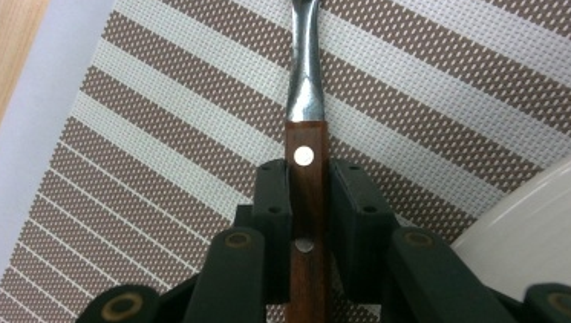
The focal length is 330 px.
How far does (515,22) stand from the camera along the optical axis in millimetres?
100

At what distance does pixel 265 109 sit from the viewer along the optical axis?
0.388 ft

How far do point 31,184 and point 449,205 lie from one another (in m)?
0.169

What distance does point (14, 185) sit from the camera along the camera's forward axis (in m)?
0.146

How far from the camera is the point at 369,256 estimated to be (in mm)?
73

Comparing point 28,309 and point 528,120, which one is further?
point 28,309

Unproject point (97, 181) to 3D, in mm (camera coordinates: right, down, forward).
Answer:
(-78, 8, 135)

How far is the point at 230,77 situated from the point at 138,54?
0.131ft

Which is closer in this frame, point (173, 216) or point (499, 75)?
point (499, 75)

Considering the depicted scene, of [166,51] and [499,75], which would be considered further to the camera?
[166,51]

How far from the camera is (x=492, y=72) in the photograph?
102mm

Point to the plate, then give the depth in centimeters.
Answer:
[545, 216], 7.8 centimeters

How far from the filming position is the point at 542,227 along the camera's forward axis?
0.079 meters

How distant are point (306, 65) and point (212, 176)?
2.08 inches

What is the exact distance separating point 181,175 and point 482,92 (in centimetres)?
10.7

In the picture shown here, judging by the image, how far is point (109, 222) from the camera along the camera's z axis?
13.5 cm

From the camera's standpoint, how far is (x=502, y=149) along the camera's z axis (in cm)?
10.3

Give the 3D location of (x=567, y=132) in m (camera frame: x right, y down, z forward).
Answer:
(0.083, -0.009, 0.099)
